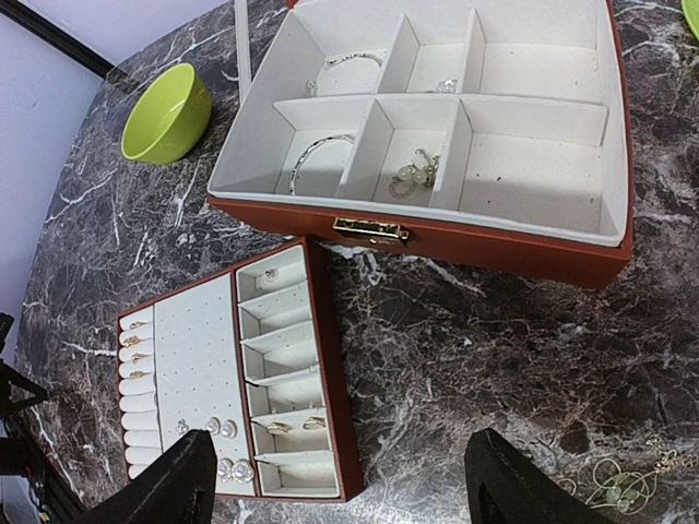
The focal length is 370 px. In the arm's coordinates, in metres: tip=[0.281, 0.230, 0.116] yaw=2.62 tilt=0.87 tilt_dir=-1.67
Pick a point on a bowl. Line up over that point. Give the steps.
Bowl: at (164, 111)
Where the gripper would land: (429, 417)
Error right in the picture ≈ -0.262 m
Error up in the picture ≈ 0.299 m
Picture right, in the arm's axes = (cos(yaw), sin(yaw)) = (cos(2.62), sin(2.62)) = (-0.867, 0.498)
Picture up, in the arm's axes = (-sin(yaw), cos(yaw)) = (-0.498, -0.867)
Move = error right * picture right + error up * picture up = -0.262 * (-0.867, 0.498) + 0.299 * (-0.498, -0.867) = (0.078, -0.390) m
Target = tip + move = (0.281, 0.230) + (0.078, -0.390) = (0.359, -0.160) m
Distance to move = sqrt(0.078^2 + (-0.390)^2) = 0.398 m
Already lined up (within 0.02 m)? 0.398 >= 0.02, so no
